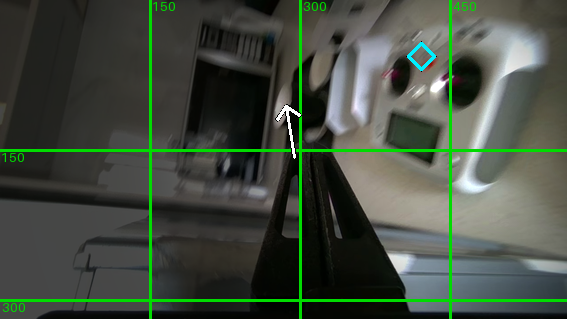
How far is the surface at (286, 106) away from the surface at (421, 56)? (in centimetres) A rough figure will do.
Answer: 32
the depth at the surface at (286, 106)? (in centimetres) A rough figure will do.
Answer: 63
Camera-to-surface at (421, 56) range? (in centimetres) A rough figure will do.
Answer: 35
